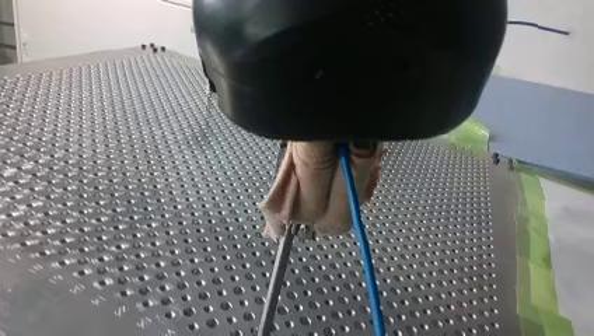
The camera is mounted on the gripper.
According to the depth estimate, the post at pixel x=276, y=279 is 273 millimeters from the camera.
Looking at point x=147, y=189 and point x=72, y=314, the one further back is point x=147, y=189.
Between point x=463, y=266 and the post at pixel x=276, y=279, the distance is 256 millimeters.
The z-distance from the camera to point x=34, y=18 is 1623 millimeters.
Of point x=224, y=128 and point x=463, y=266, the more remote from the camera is point x=224, y=128.
